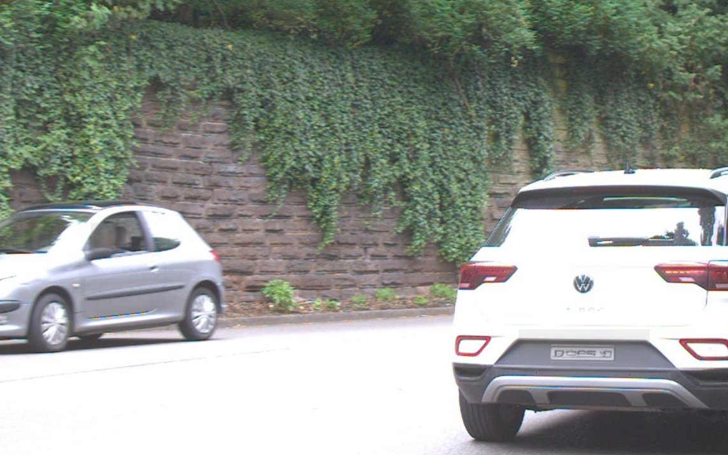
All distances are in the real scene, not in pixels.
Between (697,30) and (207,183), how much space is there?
37.8ft

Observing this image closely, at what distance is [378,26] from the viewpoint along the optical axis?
30.0 m

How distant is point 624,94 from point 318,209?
25.1ft

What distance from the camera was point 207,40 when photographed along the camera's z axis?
28.1 m

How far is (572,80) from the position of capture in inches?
1347

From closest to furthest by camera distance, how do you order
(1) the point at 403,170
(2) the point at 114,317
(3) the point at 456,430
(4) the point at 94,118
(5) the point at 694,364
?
(5) the point at 694,364 → (3) the point at 456,430 → (2) the point at 114,317 → (4) the point at 94,118 → (1) the point at 403,170

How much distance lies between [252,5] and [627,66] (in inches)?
323

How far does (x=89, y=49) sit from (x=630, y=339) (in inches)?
638

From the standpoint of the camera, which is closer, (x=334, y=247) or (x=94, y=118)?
(x=94, y=118)

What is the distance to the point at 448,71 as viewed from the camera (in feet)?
104

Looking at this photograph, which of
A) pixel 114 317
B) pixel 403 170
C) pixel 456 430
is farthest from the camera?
pixel 403 170

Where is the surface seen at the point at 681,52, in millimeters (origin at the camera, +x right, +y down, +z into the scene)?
(5229, -2872, 36054)

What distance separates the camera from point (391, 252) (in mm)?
30441

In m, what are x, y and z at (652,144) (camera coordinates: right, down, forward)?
(4.67, -1.34, 35.40)

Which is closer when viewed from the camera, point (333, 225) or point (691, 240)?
point (691, 240)

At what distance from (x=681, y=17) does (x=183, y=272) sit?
17359mm

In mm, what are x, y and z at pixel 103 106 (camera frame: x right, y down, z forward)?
(-3164, -1457, 26259)

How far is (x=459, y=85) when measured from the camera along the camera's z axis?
31.9 m

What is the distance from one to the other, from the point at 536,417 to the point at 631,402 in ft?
1.91

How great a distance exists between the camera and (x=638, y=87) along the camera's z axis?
35.4 meters

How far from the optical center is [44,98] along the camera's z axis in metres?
25.7

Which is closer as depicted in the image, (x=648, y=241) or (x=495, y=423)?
(x=648, y=241)

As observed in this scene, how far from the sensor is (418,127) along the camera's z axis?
3095 cm
